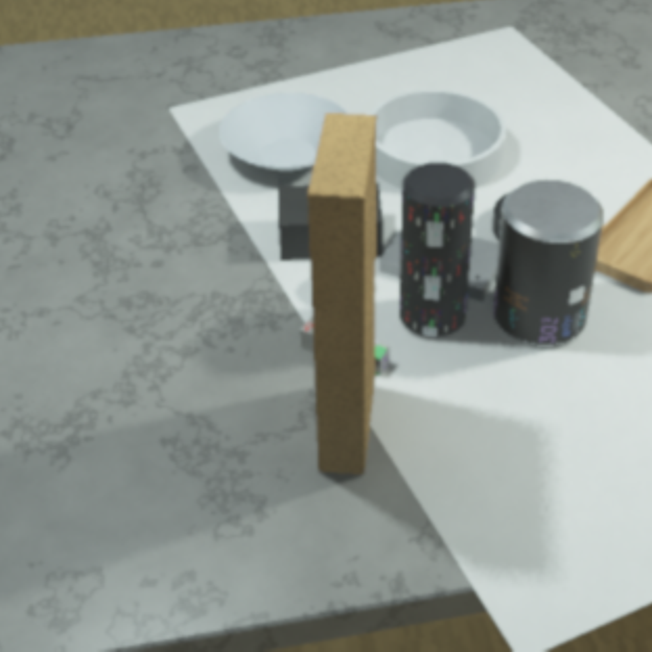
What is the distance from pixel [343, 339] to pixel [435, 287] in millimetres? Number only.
163
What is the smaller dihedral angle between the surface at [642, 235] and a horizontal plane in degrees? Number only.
0
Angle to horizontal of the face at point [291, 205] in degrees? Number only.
0
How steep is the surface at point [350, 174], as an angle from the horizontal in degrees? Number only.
0
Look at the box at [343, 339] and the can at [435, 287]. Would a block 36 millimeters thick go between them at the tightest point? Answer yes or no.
Yes
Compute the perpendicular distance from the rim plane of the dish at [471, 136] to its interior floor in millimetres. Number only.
30
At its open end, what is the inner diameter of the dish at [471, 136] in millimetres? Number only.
120
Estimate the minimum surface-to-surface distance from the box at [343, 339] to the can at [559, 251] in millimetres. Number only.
114
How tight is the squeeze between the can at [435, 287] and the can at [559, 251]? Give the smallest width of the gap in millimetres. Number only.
21
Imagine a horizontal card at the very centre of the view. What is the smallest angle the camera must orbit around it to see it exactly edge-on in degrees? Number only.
43
